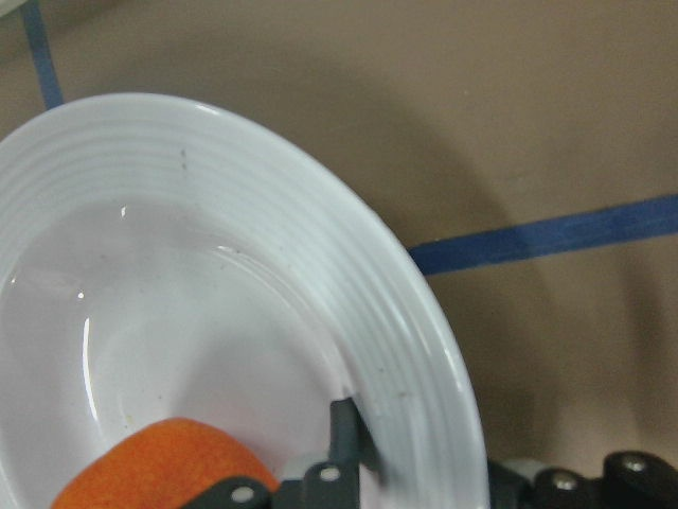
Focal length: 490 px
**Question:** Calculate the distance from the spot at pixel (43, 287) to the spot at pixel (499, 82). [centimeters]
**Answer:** Just about 16.4 centimeters.

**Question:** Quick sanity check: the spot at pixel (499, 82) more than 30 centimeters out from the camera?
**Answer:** No

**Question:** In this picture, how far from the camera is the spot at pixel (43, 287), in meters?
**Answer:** 0.174 meters.

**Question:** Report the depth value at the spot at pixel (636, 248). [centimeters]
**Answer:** Its depth is about 12.8 centimeters.

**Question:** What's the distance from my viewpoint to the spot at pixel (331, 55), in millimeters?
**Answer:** The depth is 148 millimeters.

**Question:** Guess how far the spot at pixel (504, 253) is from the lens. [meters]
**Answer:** Around 0.140 meters.

